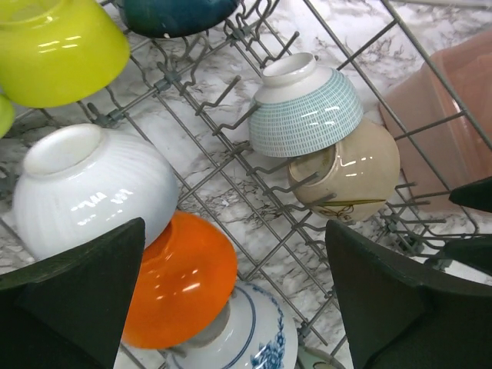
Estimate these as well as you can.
fingertips to the dark blue bowl at (151, 18) along approach axis ... 201 mm
lateral correction for the dark blue bowl at (151, 18) ... Left
closest to end effector among the smooth lime-yellow bowl at (64, 49) and the bright orange bowl at (188, 268) ... The bright orange bowl
